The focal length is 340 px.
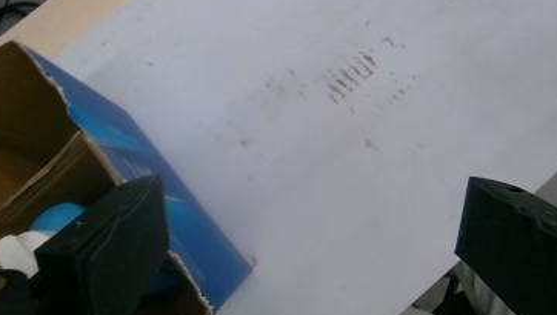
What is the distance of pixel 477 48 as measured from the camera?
1.313 ft

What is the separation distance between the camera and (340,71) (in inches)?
15.88

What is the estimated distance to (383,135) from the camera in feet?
1.27

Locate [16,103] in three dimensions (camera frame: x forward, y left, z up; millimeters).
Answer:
(286, 225, 46)

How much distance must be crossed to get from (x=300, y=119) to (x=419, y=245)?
0.641 feet

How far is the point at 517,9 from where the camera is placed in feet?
1.33

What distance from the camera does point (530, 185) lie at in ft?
1.22

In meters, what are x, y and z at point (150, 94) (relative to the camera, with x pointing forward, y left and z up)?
(0.409, 0.157, 0.077)

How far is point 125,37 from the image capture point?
423mm

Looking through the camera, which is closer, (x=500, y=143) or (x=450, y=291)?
(x=500, y=143)

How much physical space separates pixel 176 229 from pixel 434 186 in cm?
28.3

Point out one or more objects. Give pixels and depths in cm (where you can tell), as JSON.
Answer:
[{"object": "box", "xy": [137, 162]}, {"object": "bottle", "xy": [60, 215], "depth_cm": 22.1}]

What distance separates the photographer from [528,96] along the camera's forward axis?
38.8 cm

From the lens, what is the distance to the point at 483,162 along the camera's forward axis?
379 millimetres

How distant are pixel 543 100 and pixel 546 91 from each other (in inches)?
0.47

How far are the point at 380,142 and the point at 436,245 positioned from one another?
0.13 meters

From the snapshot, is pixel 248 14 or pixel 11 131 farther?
pixel 248 14

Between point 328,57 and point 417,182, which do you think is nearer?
point 417,182
